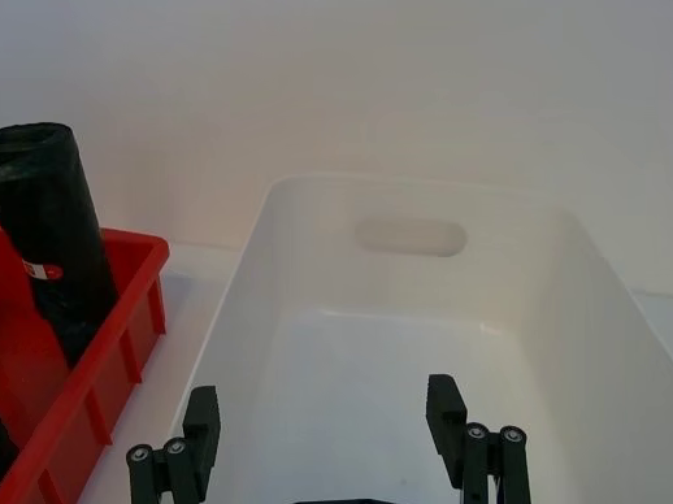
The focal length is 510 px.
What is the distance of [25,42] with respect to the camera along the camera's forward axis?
0.376 m

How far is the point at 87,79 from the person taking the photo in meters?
0.388

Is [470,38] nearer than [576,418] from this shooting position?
No

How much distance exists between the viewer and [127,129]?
0.411 metres

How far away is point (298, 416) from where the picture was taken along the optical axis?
1.038 feet

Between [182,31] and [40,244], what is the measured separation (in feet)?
0.614

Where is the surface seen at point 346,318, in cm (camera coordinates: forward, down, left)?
(38.6, 5.0, -0.7)

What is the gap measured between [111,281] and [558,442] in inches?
11.13

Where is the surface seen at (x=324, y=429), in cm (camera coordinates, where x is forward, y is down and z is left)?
(31.1, 10.7, 0.8)

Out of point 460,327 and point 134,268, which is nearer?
point 134,268

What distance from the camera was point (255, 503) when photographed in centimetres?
27.2

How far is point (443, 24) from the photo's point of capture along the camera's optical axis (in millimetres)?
340

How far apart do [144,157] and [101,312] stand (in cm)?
16.7

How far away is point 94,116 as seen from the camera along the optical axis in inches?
16.00

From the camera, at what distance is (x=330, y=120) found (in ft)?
1.272

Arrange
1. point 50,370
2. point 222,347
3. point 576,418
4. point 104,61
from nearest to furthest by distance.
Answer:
point 222,347
point 576,418
point 50,370
point 104,61

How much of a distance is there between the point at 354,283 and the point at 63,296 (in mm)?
195

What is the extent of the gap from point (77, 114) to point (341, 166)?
22.2 centimetres

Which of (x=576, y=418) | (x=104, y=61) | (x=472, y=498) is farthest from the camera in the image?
(x=104, y=61)

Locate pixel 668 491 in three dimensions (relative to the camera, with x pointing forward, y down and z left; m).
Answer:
(0.212, 0.096, -0.132)

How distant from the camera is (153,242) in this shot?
0.346 meters

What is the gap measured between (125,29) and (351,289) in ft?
0.835

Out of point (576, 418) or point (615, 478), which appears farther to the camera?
point (576, 418)
